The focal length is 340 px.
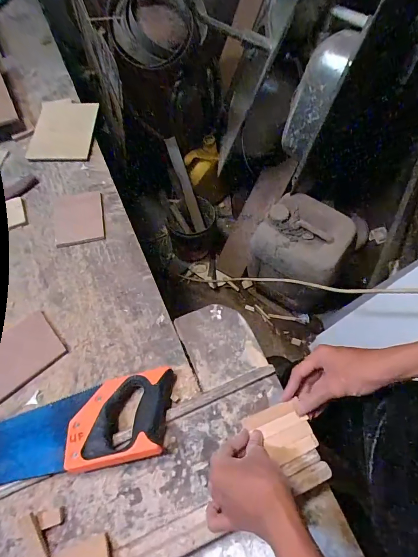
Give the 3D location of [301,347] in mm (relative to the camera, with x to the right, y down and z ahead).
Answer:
(339, 252, 1250)

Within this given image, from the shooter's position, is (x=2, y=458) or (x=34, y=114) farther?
(x=34, y=114)

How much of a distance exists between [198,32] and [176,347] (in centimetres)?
105.5

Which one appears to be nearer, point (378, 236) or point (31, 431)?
point (31, 431)

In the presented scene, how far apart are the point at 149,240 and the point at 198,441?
96.9 centimetres

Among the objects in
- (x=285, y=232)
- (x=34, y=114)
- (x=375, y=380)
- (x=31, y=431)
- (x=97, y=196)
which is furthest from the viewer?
(x=285, y=232)

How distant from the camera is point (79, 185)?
687mm

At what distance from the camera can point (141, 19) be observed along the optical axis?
1.08 metres

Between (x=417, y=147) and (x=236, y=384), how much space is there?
105.0 centimetres

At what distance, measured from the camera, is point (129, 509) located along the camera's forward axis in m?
0.43

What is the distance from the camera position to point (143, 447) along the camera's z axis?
42.6 cm

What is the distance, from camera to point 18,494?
0.44 metres

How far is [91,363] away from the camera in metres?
0.53

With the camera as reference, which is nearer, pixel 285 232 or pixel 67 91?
pixel 67 91

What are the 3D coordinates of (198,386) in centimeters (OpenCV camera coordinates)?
(-1.6, 16.2, 51.1)

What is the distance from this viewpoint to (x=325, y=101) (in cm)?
92.7

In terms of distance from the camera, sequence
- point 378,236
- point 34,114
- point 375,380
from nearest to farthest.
point 375,380 → point 34,114 → point 378,236

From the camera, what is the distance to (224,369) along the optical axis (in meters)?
0.52

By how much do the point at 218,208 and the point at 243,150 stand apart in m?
0.26

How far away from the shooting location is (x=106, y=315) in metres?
0.56

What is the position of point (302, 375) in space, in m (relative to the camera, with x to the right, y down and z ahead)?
(0.128, 0.133, 0.470)

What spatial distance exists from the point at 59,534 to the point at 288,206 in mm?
962

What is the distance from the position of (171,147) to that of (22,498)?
111.8 centimetres
